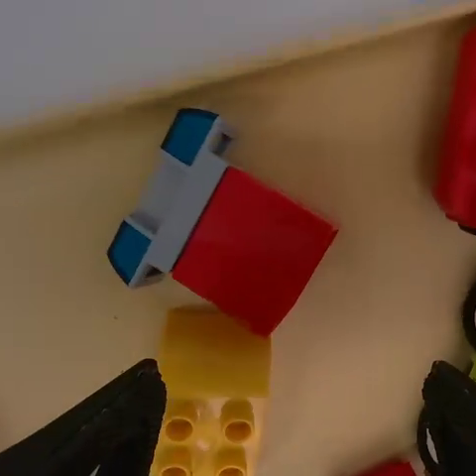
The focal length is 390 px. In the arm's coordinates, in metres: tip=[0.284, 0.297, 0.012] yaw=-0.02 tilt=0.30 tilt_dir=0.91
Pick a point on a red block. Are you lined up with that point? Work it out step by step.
Red block: at (255, 248)
Where the gripper would land: (277, 336)
Error right in the picture ≈ -0.008 m
Error up in the picture ≈ 0.031 m
Picture right, in the arm's axes = (cos(yaw), sin(yaw)) = (cos(-0.02), sin(-0.02)) = (1.000, -0.020)
Picture up, in the arm's axes = (-sin(yaw), cos(yaw)) = (0.020, 1.000)
Move = error right × picture right + error up × picture up = -0.008 × (1.000, -0.020) + 0.031 × (0.020, 1.000) = (-0.007, 0.031) m
Target = tip + move = (0.284, 0.297) + (-0.007, 0.031) = (0.277, 0.328) m
Distance to move = √((-0.007)² + 0.031²) = 0.032 m
Lined up (within 0.02 m)? 0.032 ≥ 0.02, so no
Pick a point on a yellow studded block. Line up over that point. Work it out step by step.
Yellow studded block: at (215, 362)
Where the gripper would land: (277, 336)
Error right in the picture ≈ -0.019 m
Error up in the picture ≈ -0.005 m
Picture right, in the arm's axes = (cos(yaw), sin(yaw)) = (cos(-0.02), sin(-0.02)) = (1.000, -0.020)
Picture up, in the arm's axes = (-sin(yaw), cos(yaw)) = (0.020, 1.000)
Move = error right × picture right + error up × picture up = -0.019 × (1.000, -0.020) + (-0.005) × (0.020, 1.000) = (-0.019, -0.005) m
Target = tip + move = (0.284, 0.297) + (-0.019, -0.005) = (0.265, 0.292) m
Distance to move = √((-0.019)² + (-0.005)²) = 0.01965 m
Lined up before the move (within 0.02 m)? 0.01965 < 0.02, so yes
